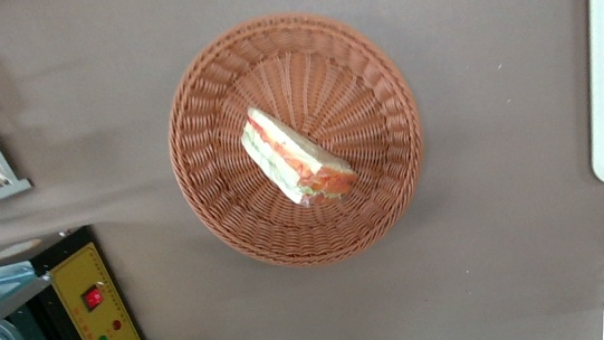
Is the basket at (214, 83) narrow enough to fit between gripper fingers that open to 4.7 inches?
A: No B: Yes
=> A
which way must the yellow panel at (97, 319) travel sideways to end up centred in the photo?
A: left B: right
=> B
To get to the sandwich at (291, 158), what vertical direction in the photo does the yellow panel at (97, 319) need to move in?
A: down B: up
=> B
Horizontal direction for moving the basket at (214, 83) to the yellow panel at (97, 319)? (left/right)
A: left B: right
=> A
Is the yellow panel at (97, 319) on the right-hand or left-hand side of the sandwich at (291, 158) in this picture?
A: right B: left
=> B
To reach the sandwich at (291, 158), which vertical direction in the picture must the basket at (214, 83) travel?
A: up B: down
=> B
